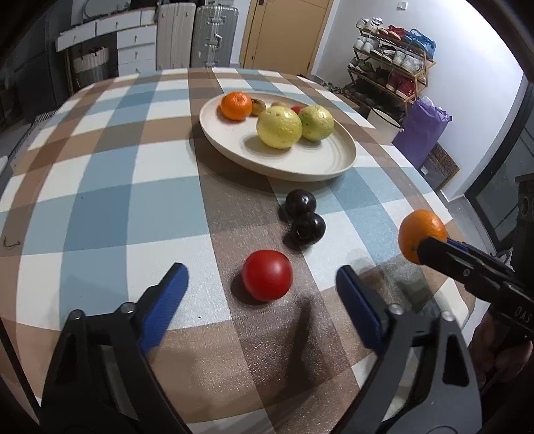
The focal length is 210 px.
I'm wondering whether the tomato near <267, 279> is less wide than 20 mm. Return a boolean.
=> False
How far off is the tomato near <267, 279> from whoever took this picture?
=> 0.118 m
